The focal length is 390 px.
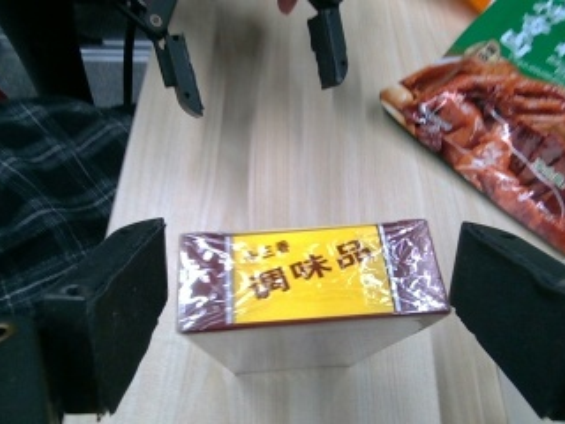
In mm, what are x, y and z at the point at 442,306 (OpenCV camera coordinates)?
(36, 22, 88)

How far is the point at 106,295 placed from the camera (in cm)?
6.6

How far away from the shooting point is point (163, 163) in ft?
0.792

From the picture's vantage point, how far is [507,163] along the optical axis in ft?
0.780

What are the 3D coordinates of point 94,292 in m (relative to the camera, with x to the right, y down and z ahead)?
(-0.032, 0.014, 0.064)

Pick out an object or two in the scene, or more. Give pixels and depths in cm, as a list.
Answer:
- small yellow-and-brown seasoning box (313, 288): 7.7 cm

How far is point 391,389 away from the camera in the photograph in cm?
18.7

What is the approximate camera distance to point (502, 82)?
264mm

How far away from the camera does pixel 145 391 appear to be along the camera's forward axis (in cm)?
18.2

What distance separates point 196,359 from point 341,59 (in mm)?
178

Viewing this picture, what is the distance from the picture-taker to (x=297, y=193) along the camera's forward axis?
23.5 cm

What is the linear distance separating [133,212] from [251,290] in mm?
170

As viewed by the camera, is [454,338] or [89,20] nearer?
[454,338]

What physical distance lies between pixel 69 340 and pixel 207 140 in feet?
0.660

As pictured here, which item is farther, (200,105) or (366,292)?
(200,105)

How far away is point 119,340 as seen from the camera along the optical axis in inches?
2.76

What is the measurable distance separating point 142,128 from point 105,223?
7.6cm

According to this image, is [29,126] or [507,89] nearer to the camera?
[507,89]
